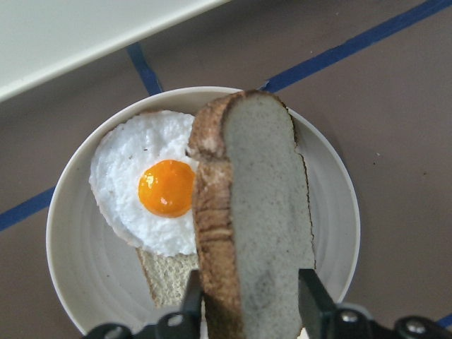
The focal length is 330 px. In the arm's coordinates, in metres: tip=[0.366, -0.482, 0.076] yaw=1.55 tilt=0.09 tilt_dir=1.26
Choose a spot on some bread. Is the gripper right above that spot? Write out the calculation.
Bread: at (251, 217)
Spot straight below the gripper: (252, 290)
Error right in the image ≈ -0.004 m
Error up in the image ≈ 0.044 m
Image right, in the arm's axes = (cos(yaw), sin(yaw)) = (cos(1.55), sin(1.55)) = (0.021, 1.000)
Image up, in the arm's axes = (-sin(yaw), cos(yaw)) = (-1.000, 0.021)
Move = error right × image right + error up × image up = -0.004 × (0.021, 1.000) + 0.044 × (-1.000, 0.021) = (-0.044, -0.003) m
New position = tip + move = (0.366, -0.482) + (-0.044, -0.003) = (0.322, -0.485) m
Distance to move = √((-0.044)² + (-0.003)²) = 0.044 m
Lined up (within 0.02 m)? 0.044 ≥ 0.02, so no
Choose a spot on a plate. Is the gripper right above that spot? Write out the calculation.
Plate: at (97, 278)
Spot straight below the gripper: (252, 290)
Error right in the image ≈ -0.095 m
Error up in the image ≈ -0.020 m (as if seen from straight overhead; perspective puts the point's pixel above the landing spot)
Image right, in the arm's axes = (cos(yaw), sin(yaw)) = (cos(1.55), sin(1.55)) = (0.021, 1.000)
Image up, in the arm's axes = (-sin(yaw), cos(yaw)) = (-1.000, 0.021)
Move = error right × image right + error up × image up = -0.095 × (0.021, 1.000) + (-0.020) × (-1.000, 0.021) = (0.018, -0.095) m
New position = tip + move = (0.366, -0.482) + (0.018, -0.095) = (0.384, -0.577) m
Distance to move = √(0.018² + (-0.095)²) = 0.097 m
Lined up (within 0.02 m)? 0.097 ≥ 0.02, so no
